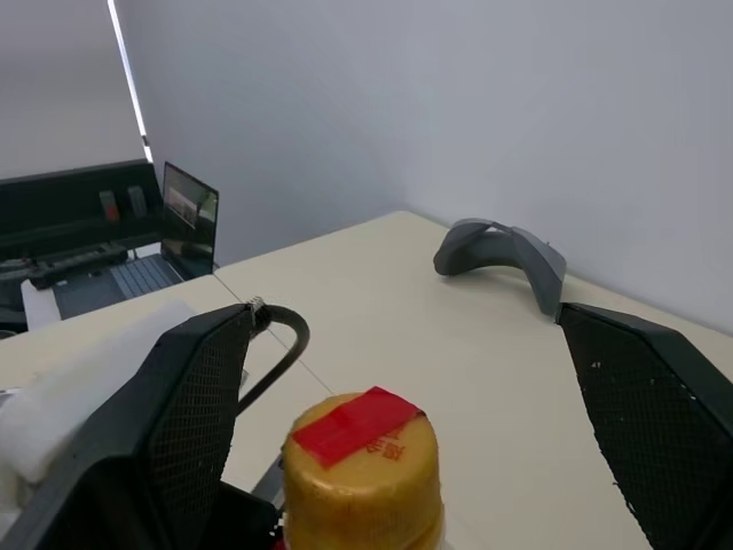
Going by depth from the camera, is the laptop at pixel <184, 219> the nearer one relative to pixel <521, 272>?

no

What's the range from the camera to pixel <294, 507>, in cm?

Somewhere near 8.5cm.

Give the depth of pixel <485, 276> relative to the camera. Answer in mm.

Looks like 599mm.

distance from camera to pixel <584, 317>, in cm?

About 9.3cm.

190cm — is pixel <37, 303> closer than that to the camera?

yes

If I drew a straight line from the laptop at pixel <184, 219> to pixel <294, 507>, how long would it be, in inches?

approx 33.7in

